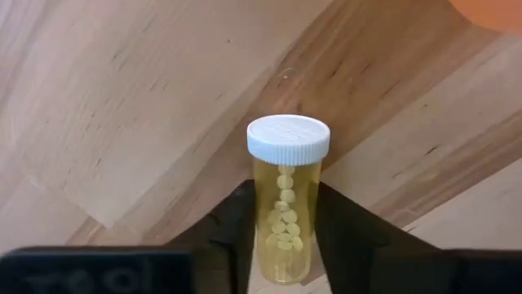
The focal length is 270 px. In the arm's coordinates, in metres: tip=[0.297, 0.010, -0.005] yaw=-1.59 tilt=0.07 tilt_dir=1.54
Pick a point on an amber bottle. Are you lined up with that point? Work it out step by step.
Amber bottle: pixel (285, 200)
Going straight down, the gripper lands at: (287, 195)
Offset right in the picture ≈ -0.001 m
Offset up in the picture ≈ 0.007 m
Picture right, in the arm's axes = (cos(yaw), sin(yaw)) = (cos(-1.59), sin(-1.59)) = (-0.019, -1.000)
Picture up, in the arm's axes = (-sin(yaw), cos(yaw)) = (1.000, -0.019)
Move = offset right × picture right + offset up × picture up = -0.001 × (-0.019, -1.000) + 0.007 × (1.000, -0.019) = (0.007, 0.001) m
Target = tip + move = (0.297, 0.010) + (0.007, 0.001) = (0.304, 0.011) m
Length of the move = √(0.007² + 0.001²) = 0.007 m
Lined up (within 0.02 m)? 0.007 < 0.02, so yes
